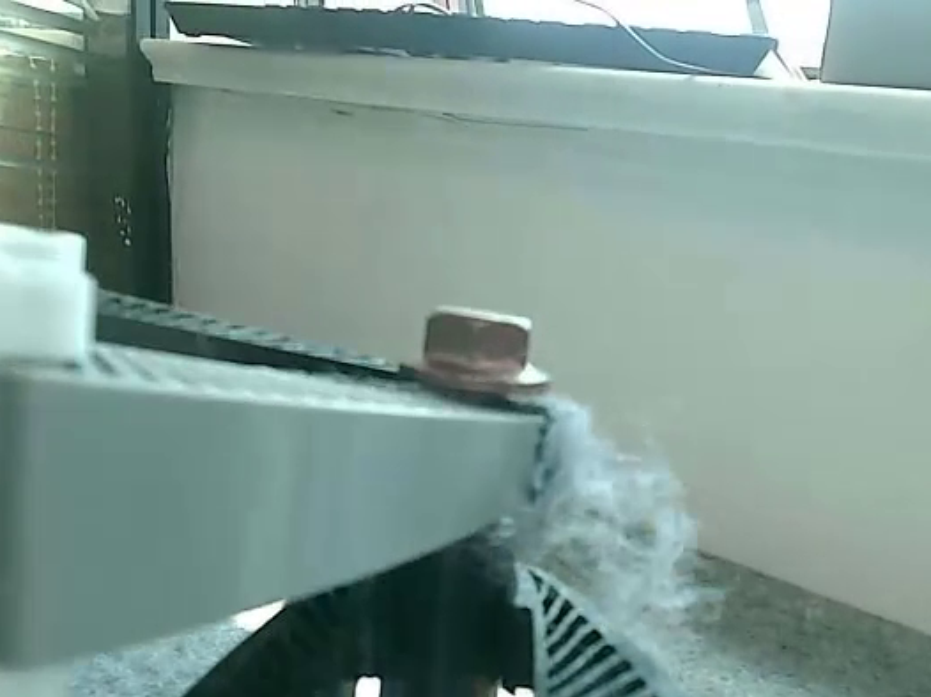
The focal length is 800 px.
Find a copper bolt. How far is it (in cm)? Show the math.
Location: (477, 349)
Edges: (425, 343), (528, 358)
Size in pixels = √((528 - 425)² + (358 - 343)²) = 104 px
True size ≈ 1.5 cm
Distance = focal length · true size / size in pixels = 800 · 1.5 / 104 = 11.5 cm
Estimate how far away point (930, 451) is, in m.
0.419
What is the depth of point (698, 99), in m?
0.413
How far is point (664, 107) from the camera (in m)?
0.426
